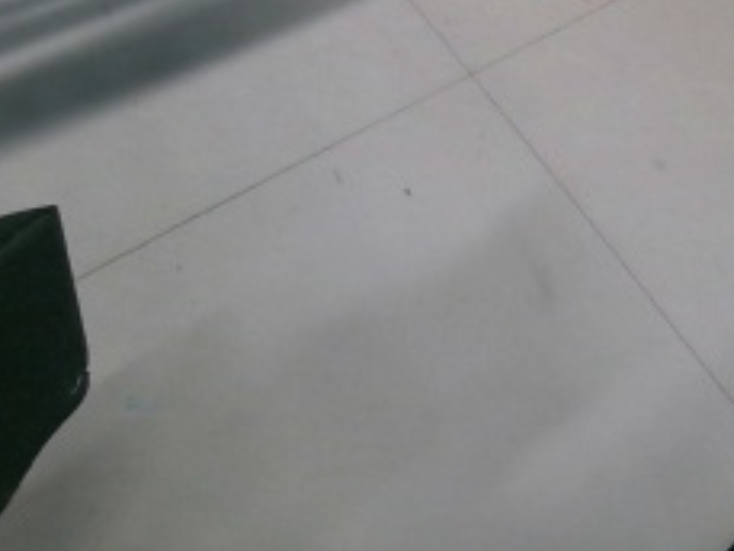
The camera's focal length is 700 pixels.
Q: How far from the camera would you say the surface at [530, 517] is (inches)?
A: 4.9 in
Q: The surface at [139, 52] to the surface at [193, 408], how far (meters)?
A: 0.075 m
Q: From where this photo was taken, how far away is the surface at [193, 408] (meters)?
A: 0.120 m
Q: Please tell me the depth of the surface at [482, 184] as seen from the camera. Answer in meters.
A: 0.149 m
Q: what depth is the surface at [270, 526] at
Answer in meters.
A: 0.115 m
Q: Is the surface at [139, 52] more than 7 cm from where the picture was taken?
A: yes
